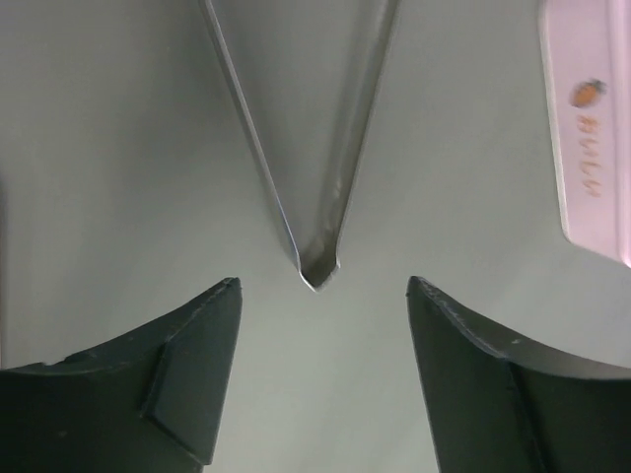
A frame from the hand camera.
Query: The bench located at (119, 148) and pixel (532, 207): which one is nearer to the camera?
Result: The bench located at (119, 148)
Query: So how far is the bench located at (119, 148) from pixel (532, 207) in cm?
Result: Approx. 25.5 centimeters
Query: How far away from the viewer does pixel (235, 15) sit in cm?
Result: Approx. 17.5 centimeters
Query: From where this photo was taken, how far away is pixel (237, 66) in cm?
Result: Approx. 18.2 centimeters
